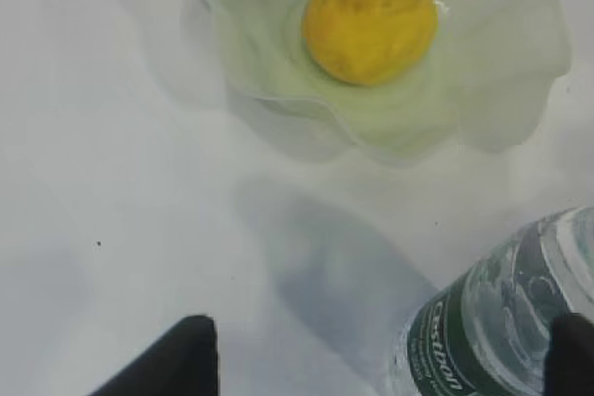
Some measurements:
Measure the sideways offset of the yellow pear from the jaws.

0.005 m left

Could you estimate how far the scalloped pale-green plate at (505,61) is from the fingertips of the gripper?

0.310 m

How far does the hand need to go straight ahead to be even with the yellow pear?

0.238 m

